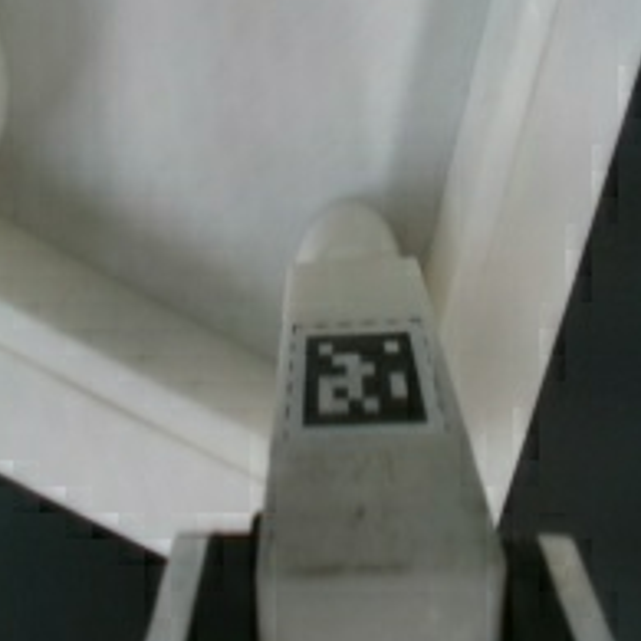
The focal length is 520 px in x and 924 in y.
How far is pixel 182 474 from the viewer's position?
0.138 metres

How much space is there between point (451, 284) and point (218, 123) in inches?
2.69

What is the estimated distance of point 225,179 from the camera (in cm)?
14.8

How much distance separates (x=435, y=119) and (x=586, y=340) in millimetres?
62

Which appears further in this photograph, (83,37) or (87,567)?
(87,567)

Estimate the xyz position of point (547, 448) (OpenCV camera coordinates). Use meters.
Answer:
(0.073, 0.023, 0.166)

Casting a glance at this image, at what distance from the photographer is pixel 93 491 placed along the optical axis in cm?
13.8

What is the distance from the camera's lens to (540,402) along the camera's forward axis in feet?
0.533

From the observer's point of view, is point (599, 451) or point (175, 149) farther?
point (599, 451)

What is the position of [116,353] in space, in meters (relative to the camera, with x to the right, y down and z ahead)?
(-0.052, 0.005, 0.134)

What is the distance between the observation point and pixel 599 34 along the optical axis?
114 mm

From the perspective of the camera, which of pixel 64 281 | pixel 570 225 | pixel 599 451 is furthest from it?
pixel 599 451

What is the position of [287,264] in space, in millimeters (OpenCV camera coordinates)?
(-10, -9, 153)

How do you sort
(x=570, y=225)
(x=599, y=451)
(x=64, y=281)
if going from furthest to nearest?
(x=599, y=451), (x=64, y=281), (x=570, y=225)

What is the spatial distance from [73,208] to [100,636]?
86mm

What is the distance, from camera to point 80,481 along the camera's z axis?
0.137 metres

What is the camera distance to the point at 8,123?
14.5cm

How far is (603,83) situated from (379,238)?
0.057 meters

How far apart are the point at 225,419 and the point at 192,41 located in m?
0.058

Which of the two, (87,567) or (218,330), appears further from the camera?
(87,567)

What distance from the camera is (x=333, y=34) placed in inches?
5.48

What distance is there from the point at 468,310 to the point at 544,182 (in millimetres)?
24

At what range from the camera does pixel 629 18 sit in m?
0.113
